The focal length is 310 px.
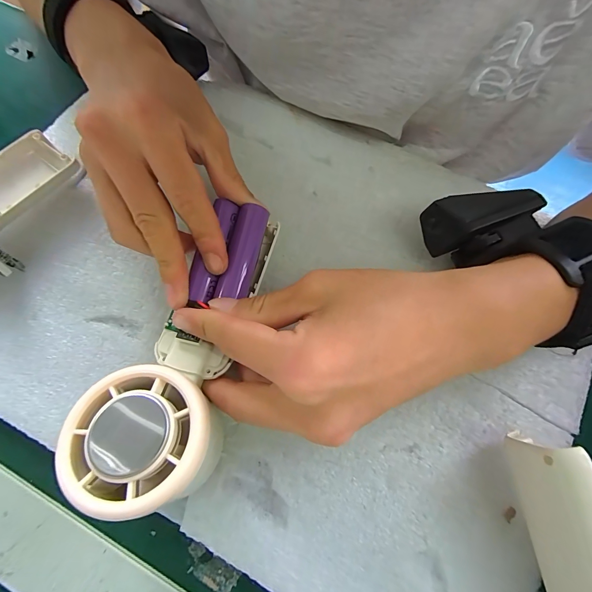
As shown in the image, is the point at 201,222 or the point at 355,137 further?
the point at 355,137

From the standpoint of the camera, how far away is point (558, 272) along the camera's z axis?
13.9 cm

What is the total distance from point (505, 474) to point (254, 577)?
0.140 metres

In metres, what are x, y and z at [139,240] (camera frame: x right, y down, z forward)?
(-0.082, -0.029, 0.164)

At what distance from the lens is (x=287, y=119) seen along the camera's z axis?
242mm

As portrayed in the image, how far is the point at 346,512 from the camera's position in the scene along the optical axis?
6.35 inches

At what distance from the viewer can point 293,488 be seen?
0.165 m

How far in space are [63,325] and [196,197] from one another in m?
0.122

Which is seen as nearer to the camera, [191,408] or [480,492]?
[191,408]

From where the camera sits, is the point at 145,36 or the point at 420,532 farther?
the point at 145,36

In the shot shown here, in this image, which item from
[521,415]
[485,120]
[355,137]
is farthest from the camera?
[355,137]

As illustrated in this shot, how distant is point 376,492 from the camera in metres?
0.164

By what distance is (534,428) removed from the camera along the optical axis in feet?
0.568

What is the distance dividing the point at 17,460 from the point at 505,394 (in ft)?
0.927

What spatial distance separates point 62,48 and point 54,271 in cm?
14.4

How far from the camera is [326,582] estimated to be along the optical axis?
151 millimetres

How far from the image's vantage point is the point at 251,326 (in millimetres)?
132

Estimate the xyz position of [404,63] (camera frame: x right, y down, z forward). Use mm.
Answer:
(62, -132, 177)

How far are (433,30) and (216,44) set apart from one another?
0.170 m

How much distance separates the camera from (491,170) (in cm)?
22.4

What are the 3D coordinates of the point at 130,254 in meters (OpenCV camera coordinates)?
(-0.110, -0.028, 0.208)

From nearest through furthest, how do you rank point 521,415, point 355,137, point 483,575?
point 483,575 < point 521,415 < point 355,137

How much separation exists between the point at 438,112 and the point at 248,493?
260mm
